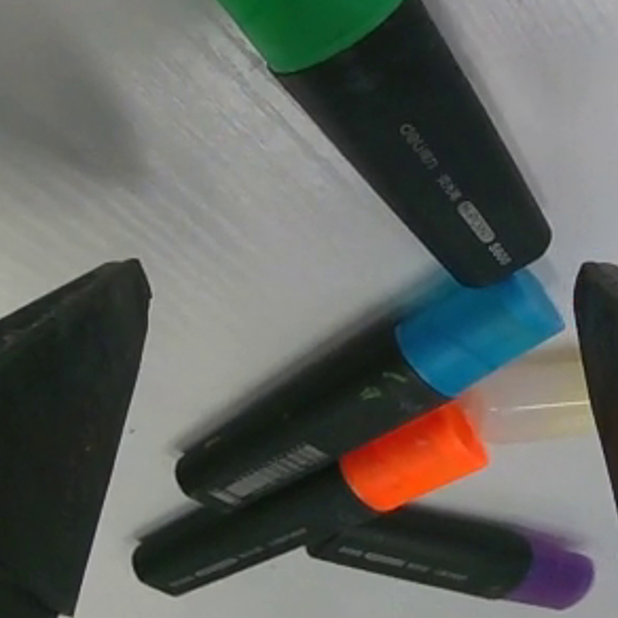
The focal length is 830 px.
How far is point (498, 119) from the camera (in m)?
0.165
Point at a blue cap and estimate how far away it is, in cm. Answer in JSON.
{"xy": [462, 333], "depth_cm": 18.7}
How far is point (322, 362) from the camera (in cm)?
20.3
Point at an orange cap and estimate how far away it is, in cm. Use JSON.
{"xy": [434, 449], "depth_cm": 21.5}
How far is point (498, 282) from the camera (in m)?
0.182
